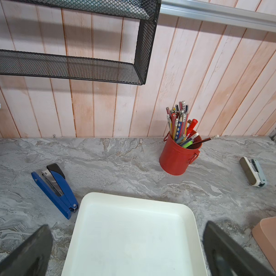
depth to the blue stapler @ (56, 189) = 15 inches
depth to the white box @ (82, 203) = 14 inches
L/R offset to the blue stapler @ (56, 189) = Left: 7 inches
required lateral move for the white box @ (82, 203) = Left
